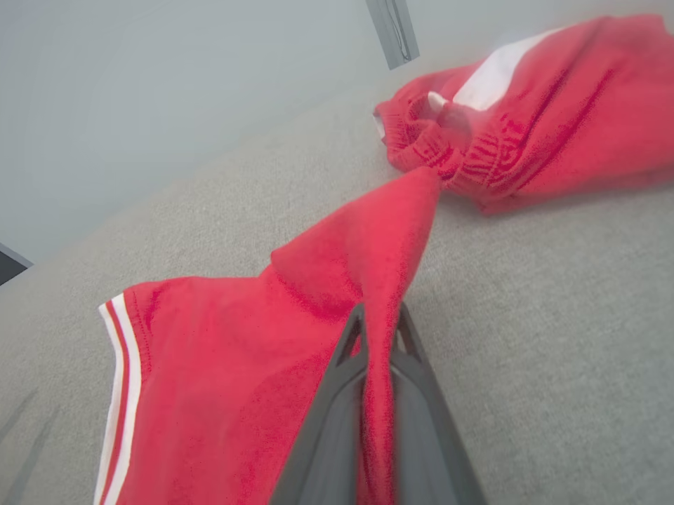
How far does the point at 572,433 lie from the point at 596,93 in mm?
169

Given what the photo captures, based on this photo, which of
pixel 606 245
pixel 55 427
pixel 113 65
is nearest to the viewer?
pixel 606 245

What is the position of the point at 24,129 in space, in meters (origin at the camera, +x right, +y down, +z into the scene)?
(-0.554, -0.219, 0.644)

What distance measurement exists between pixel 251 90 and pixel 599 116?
24.35 inches

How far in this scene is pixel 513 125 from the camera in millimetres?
174

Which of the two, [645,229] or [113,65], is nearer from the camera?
[645,229]

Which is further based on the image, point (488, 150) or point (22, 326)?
point (22, 326)

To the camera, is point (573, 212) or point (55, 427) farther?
point (55, 427)

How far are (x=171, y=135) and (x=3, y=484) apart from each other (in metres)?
0.61

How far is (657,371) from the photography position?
4.20 inches

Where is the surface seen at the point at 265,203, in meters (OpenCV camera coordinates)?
(-0.057, -0.039, 0.287)

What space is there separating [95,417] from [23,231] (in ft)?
2.58

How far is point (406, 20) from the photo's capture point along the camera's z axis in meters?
0.60

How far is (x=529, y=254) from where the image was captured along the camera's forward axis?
0.16 metres

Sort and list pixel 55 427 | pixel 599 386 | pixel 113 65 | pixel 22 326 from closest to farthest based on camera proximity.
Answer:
pixel 599 386 < pixel 55 427 < pixel 22 326 < pixel 113 65

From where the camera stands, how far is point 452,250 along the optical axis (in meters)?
0.18

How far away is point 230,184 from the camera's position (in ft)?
1.11

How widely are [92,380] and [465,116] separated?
29.1cm

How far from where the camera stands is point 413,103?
23.0 centimetres

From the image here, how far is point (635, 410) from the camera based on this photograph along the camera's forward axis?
104 mm

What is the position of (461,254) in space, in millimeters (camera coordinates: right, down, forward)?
(65, 1, 174)

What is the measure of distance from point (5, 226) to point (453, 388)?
0.98m

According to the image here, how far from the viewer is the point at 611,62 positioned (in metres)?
0.17
